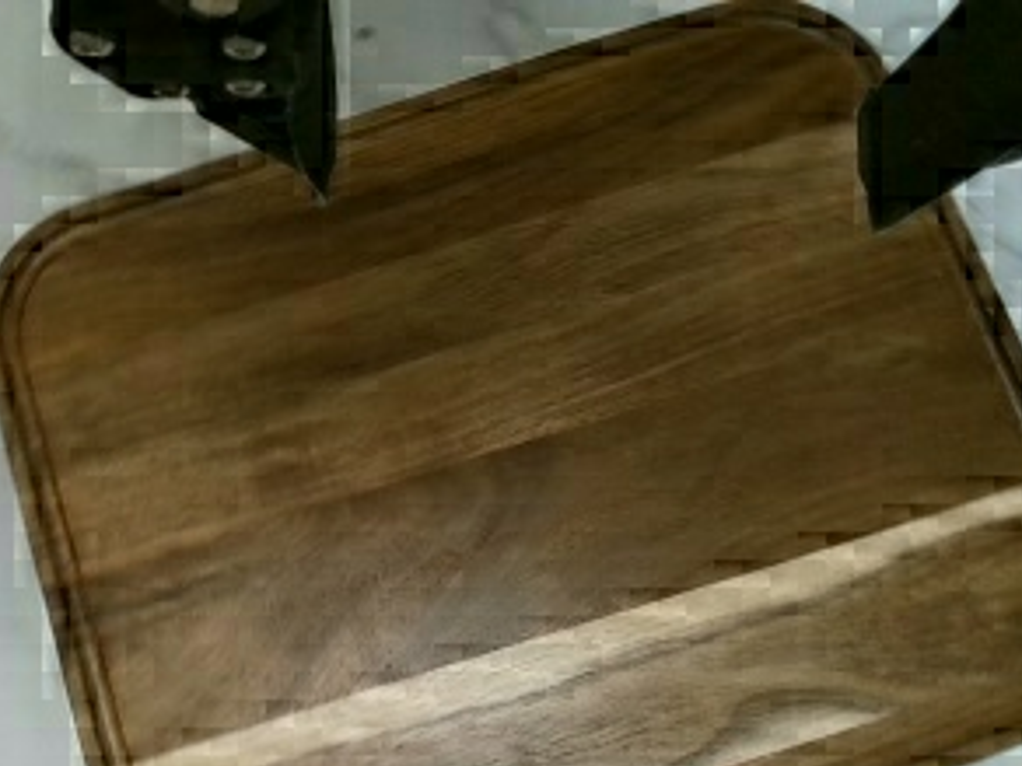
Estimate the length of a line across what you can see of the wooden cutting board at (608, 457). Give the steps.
True size ≈ 39.7 cm
Endpoints: (57, 627), (1010, 334)
Size in pixels = √((1010 - 57)² + (627 - 334)²) = 997 px
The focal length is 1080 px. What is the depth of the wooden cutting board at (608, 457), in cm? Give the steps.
Depth = focal length × true size / size in pixels = 1080 × 39.7 / 997 = 43.0 cm
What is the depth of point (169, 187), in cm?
45.6
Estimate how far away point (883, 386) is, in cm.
43.3
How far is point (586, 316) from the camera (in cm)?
43.8
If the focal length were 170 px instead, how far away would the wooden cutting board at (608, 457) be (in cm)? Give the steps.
Depth = focal length × true size / size in pixels = 170 × 39.7 / 997 = 6.8 cm
